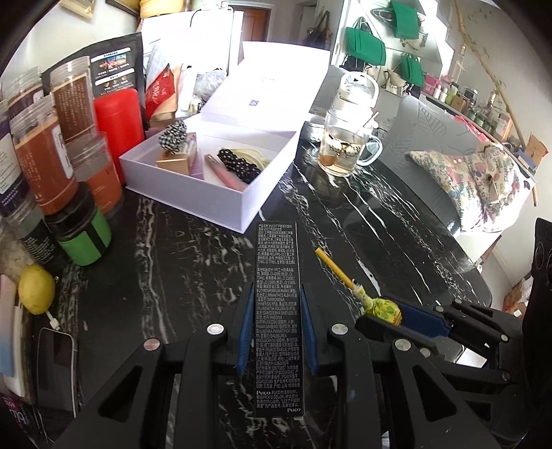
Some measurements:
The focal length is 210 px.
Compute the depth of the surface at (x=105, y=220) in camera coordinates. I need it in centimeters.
20.0 cm.
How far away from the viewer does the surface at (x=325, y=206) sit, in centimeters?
31.0 cm.
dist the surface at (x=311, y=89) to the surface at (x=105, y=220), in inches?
17.6 in.
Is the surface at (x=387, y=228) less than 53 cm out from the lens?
Yes.
